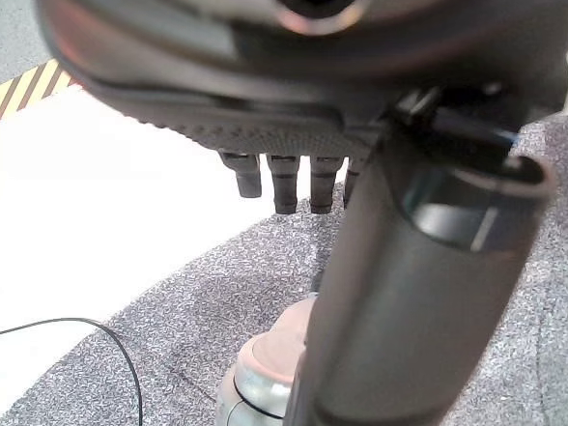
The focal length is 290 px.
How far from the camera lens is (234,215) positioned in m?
0.522

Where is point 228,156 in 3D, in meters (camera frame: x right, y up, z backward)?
(-0.036, 0.036, -0.192)

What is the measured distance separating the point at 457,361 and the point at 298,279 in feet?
1.446

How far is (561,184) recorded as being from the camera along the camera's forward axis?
457 mm

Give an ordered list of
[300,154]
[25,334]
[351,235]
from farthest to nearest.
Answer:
[25,334]
[300,154]
[351,235]

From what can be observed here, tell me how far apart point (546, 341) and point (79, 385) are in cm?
76.9

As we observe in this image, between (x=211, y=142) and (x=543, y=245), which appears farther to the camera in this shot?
(x=543, y=245)

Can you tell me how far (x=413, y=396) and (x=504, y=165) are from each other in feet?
0.188

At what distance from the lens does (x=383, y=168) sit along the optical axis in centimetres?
6.0

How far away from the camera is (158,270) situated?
1.712ft

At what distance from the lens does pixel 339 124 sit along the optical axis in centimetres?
6.0

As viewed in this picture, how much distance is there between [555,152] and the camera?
0.466m

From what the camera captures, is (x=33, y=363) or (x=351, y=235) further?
(x=33, y=363)

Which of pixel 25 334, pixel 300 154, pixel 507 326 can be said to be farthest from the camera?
pixel 25 334

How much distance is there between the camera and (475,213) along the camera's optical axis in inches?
1.91

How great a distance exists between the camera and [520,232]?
48 millimetres

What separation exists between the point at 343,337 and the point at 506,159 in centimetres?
5.0

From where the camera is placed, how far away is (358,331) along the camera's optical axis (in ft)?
0.208

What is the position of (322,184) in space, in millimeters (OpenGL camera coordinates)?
(24, 18, -182)

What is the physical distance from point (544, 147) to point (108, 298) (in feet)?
2.578

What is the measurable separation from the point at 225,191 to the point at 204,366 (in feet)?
0.987

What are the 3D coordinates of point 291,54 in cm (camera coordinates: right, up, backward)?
(0.1, 2.5, -4.7)

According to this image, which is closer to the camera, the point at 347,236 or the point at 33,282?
the point at 347,236
